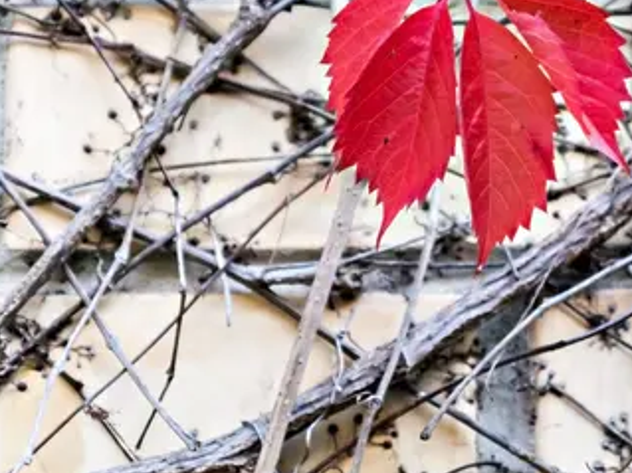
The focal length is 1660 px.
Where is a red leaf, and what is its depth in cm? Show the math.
Pixel: (504, 131)
Edges: (496, 22), (508, 236)
Apparent span = √((508 - 496)² + (236 - 22)²) = 214 px
True span ≈ 5.6 cm
Distance from the camera = focal length × true span / apparent span = 1660 × 5.6 / 214 = 43.4 cm
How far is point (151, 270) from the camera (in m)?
0.51
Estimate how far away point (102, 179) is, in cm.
51.1
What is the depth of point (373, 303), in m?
0.51
